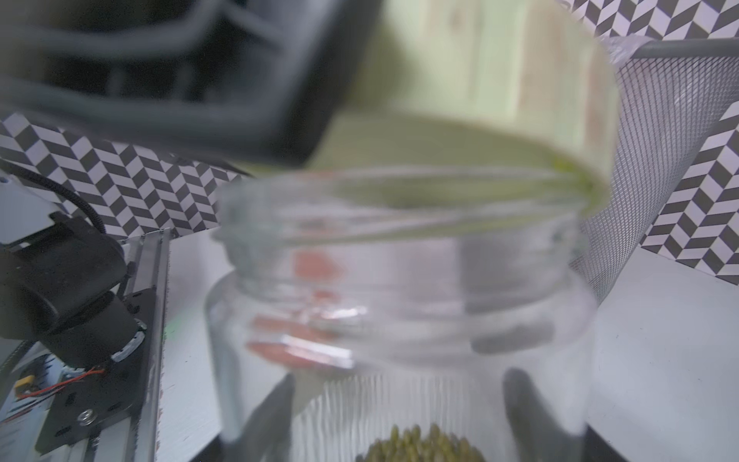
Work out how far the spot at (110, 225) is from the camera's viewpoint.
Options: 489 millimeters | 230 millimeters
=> 489 millimeters
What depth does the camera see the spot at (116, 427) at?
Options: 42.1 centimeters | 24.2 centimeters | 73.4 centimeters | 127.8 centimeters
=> 24.2 centimeters
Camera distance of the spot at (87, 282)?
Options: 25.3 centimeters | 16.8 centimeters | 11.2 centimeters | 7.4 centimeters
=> 25.3 centimeters
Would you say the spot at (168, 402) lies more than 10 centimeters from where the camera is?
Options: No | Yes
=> Yes
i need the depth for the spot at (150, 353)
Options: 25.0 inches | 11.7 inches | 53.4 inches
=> 11.7 inches
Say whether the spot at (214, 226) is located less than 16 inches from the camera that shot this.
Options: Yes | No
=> No
